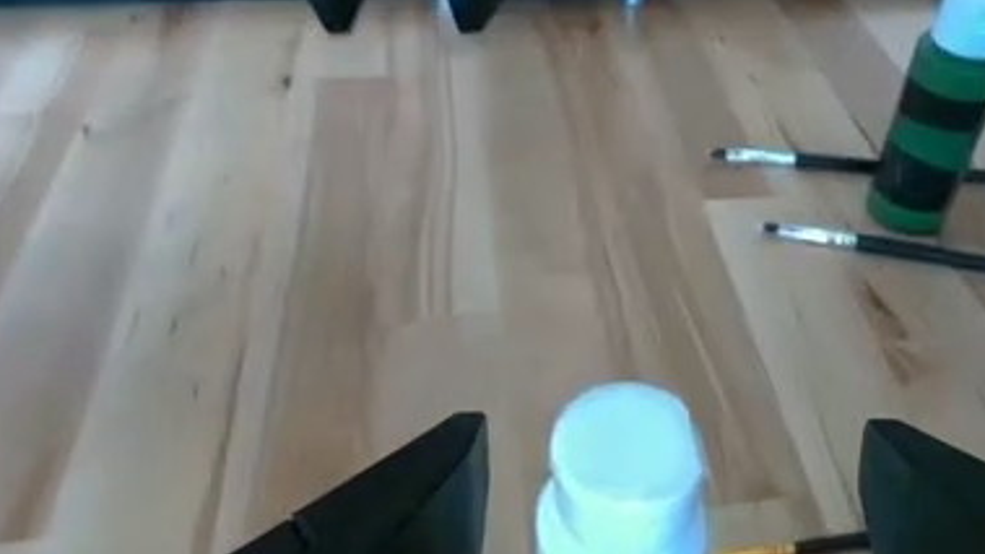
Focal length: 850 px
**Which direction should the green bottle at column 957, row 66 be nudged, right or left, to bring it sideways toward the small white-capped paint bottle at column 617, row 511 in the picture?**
left

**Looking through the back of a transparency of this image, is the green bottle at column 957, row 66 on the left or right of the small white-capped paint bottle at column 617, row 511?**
left

